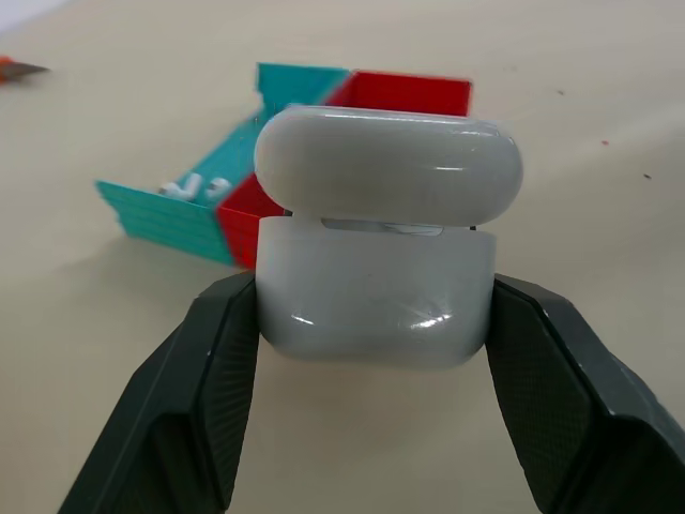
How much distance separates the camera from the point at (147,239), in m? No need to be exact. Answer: 0.23
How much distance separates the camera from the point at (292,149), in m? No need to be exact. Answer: 0.08
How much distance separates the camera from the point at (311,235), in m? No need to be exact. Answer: 0.09
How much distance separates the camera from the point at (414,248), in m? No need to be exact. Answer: 0.09
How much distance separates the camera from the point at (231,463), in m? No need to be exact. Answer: 0.07
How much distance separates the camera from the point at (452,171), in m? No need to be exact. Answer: 0.08
